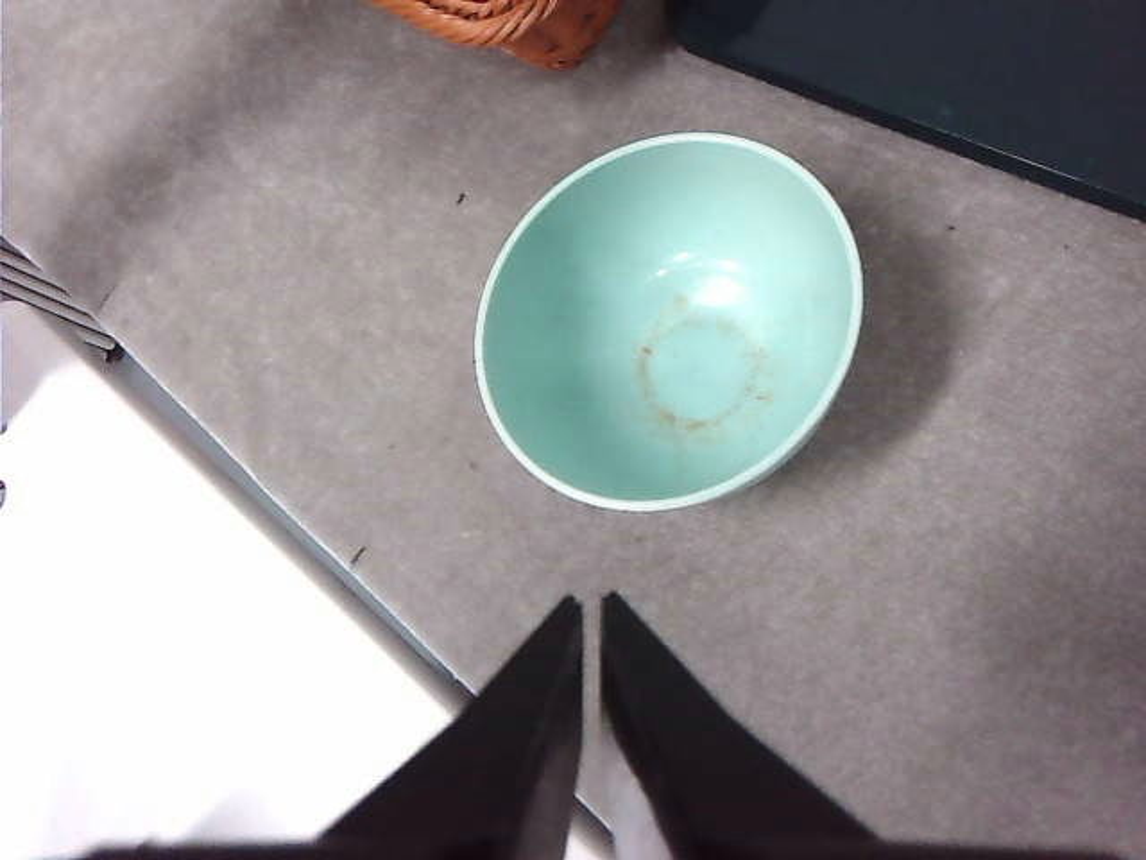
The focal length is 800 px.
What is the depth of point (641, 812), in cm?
8.5
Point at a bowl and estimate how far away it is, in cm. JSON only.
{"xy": [672, 321], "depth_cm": 29.1}
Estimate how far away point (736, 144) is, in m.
0.23
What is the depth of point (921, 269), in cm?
27.0
